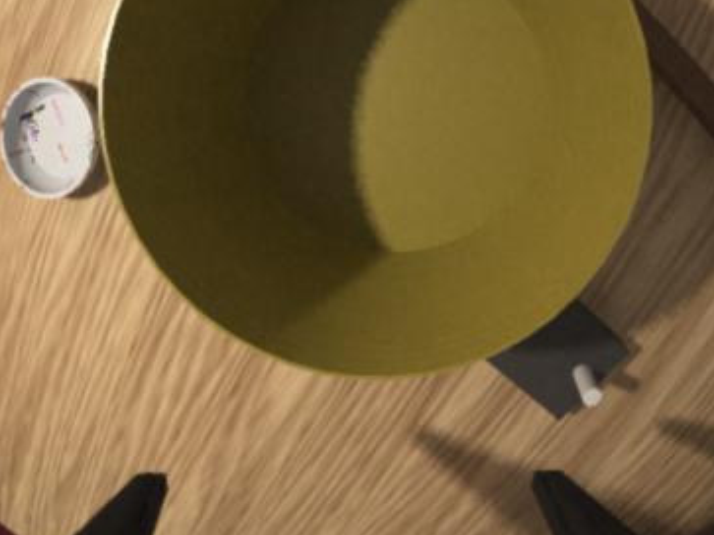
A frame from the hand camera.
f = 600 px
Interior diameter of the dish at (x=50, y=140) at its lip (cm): 5
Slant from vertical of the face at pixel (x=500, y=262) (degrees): 6
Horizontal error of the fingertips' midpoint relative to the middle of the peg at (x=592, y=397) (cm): 8
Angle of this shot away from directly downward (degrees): 19
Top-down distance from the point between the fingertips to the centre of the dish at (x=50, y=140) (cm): 17
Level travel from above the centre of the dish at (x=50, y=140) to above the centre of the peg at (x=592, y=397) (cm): 24
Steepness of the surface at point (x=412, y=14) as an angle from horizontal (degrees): 0
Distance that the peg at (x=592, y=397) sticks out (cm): 2
